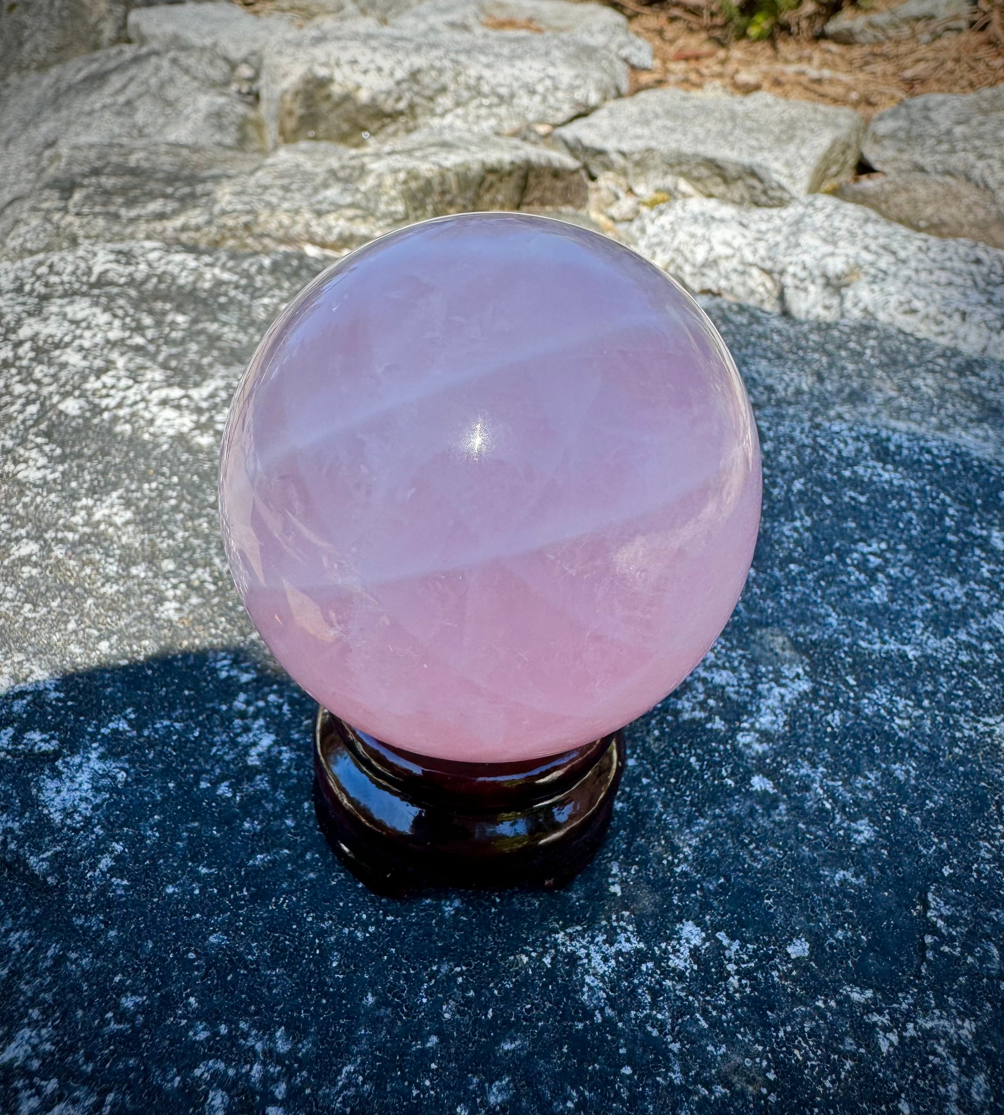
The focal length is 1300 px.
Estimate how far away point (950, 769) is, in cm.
45.9
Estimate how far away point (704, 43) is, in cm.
99.2
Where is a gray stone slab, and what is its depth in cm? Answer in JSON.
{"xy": [719, 145], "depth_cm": 76.4}
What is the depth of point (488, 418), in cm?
34.6
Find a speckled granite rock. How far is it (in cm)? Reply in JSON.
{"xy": [431, 82], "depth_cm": 80.3}
